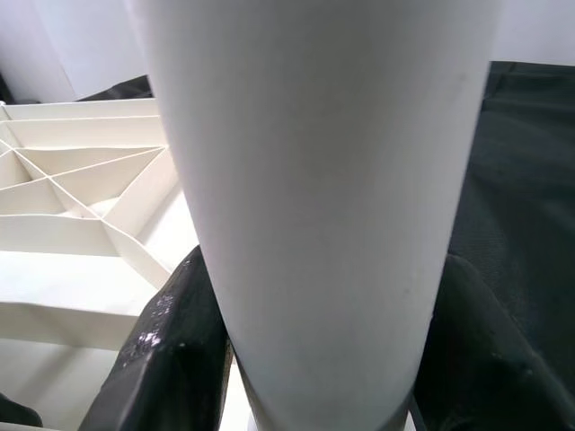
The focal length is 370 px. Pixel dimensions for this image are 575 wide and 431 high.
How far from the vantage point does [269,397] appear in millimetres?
63

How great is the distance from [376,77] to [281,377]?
0.155 feet

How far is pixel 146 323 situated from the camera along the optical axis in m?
0.06

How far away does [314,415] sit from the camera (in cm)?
6.1

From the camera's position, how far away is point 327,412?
6.0 cm

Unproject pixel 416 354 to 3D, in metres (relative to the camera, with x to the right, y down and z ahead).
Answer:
(0.021, 0.024, 0.060)

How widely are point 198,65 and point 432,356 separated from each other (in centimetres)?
5.8

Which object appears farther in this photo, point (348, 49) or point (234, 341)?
point (234, 341)

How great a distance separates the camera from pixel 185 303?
0.207ft

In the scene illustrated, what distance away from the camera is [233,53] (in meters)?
0.04

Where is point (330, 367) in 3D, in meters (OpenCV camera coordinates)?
(0.007, 0.024, 0.056)

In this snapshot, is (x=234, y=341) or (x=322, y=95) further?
(x=234, y=341)

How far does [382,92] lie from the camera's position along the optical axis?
44 mm

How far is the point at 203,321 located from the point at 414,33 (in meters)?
0.05

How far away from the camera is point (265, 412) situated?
0.07 meters

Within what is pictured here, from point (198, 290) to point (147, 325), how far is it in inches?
0.40

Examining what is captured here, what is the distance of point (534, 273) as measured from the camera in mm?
256

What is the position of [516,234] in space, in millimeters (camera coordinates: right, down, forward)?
(185, 19, 293)

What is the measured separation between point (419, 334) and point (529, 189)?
36.4 cm
